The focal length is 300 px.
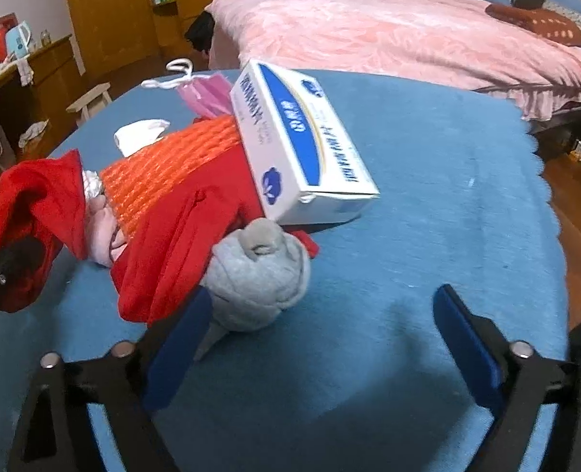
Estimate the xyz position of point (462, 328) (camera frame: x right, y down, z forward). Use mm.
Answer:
(55, 32, 81)

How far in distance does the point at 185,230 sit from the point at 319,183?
0.068m

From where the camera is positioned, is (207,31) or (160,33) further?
(160,33)

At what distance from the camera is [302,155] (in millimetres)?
136

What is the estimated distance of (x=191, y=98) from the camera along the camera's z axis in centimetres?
18.6

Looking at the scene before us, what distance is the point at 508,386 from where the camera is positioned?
0.179 feet

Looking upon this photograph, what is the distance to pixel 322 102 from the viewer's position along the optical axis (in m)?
0.170

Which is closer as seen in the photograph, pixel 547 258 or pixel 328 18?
pixel 547 258

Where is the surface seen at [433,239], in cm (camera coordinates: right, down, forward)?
(8.5, 0.3, 16.2)

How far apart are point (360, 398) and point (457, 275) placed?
0.086 metres

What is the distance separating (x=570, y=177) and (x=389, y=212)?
4.374ft

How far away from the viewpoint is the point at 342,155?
0.505 ft

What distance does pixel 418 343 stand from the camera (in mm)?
125

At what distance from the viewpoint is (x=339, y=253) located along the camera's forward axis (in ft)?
0.543

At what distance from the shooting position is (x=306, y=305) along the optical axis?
147 mm

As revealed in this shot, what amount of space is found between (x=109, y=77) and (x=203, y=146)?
3.464 m

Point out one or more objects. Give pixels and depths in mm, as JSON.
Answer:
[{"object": "blue tablecloth", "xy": [417, 193], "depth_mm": 187}]

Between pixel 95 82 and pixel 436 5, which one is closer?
pixel 436 5
